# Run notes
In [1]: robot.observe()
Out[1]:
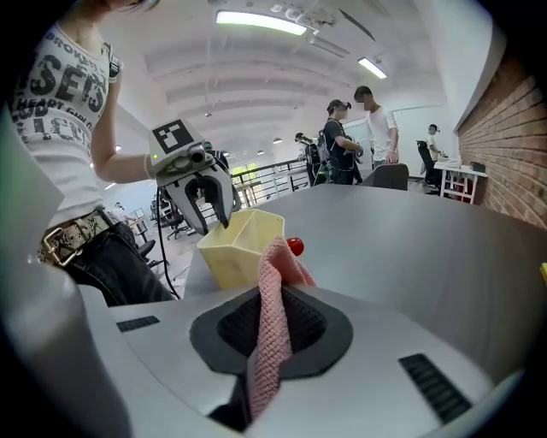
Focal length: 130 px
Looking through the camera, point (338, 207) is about 0.43 m away.
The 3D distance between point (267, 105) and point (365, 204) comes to 5.44 m.
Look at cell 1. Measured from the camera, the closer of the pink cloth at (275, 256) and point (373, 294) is the pink cloth at (275, 256).
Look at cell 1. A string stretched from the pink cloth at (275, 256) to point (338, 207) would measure 0.41 m.
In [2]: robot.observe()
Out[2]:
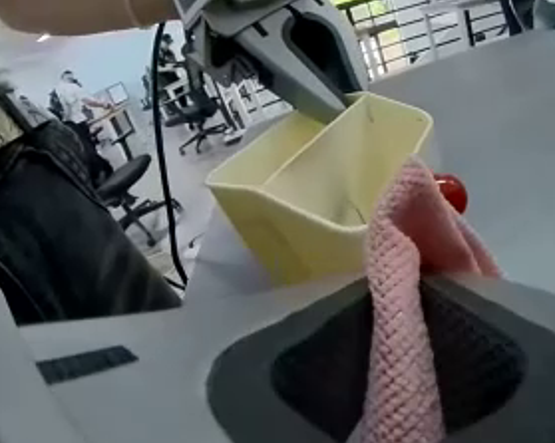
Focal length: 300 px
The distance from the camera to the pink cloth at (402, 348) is 0.09 m.
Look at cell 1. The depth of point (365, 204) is 0.40 m.
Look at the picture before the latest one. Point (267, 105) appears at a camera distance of 3.92 m.
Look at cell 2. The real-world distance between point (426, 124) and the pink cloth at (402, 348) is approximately 0.15 m.
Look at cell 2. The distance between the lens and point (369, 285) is 0.10 m.
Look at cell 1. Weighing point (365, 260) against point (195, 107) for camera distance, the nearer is point (365, 260).
